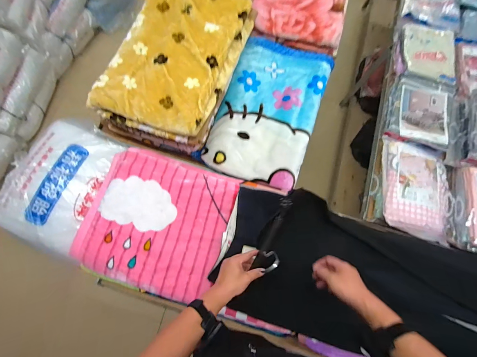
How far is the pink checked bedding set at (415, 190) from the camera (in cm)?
100.6
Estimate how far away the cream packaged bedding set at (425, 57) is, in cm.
113.1
